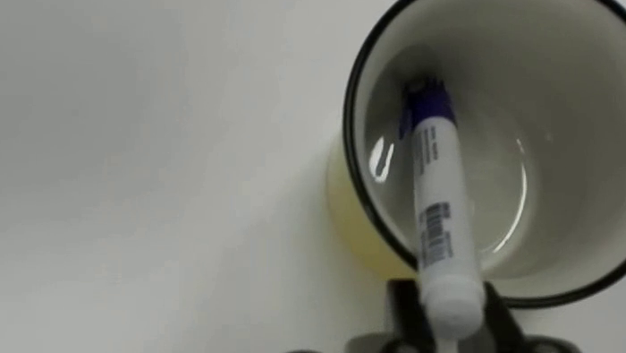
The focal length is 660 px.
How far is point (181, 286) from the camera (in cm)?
24.8
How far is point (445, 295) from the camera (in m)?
0.147
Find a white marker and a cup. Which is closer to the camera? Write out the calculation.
White marker: pixel (447, 253), depth ≈ 15.6 cm
Cup: pixel (574, 103), depth ≈ 21.8 cm
Depths: 15.6 < 21.8
Closer: white marker
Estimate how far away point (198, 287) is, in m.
0.249
